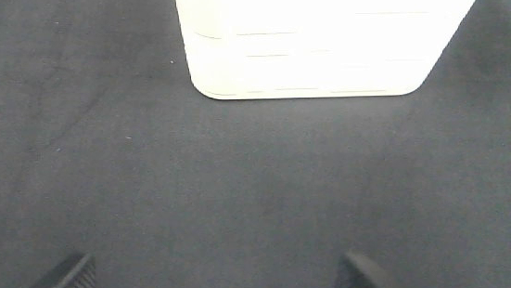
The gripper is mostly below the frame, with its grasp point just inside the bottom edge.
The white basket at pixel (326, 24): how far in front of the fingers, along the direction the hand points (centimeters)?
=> 25.6 centimeters.
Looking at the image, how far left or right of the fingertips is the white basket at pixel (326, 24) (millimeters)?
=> Right: 88 millimeters.
